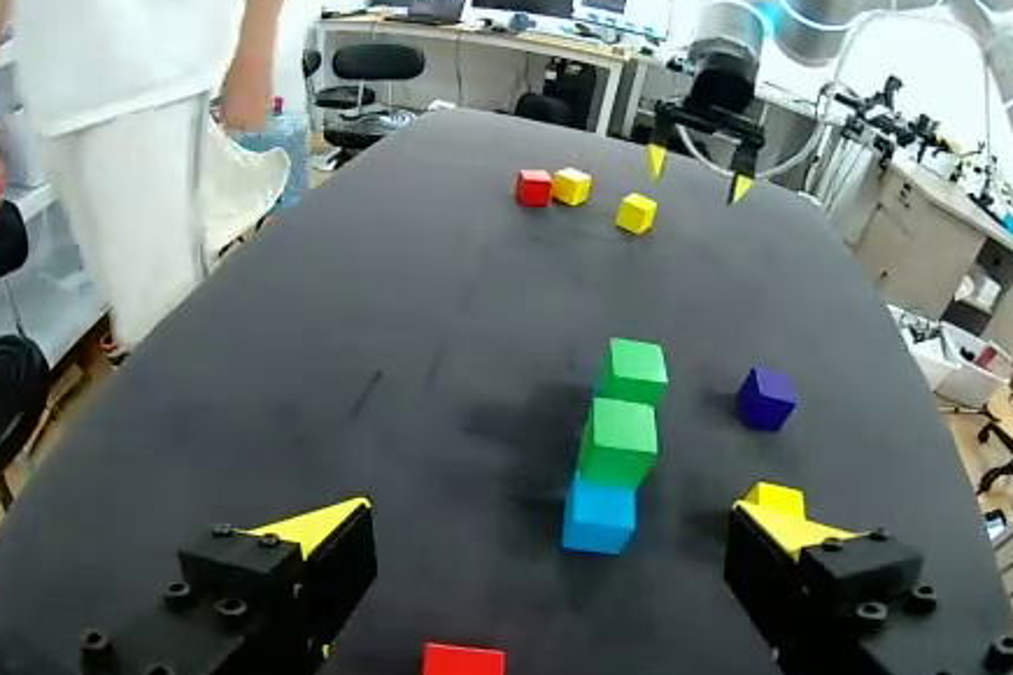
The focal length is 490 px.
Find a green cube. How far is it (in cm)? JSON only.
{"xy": [615, 457], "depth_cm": 21.8}
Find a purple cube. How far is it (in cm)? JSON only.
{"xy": [767, 399], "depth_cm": 30.5}
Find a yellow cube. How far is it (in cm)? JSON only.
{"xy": [569, 185], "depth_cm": 52.6}
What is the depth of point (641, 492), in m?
0.269
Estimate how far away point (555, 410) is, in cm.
30.6
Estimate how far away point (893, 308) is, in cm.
172.1
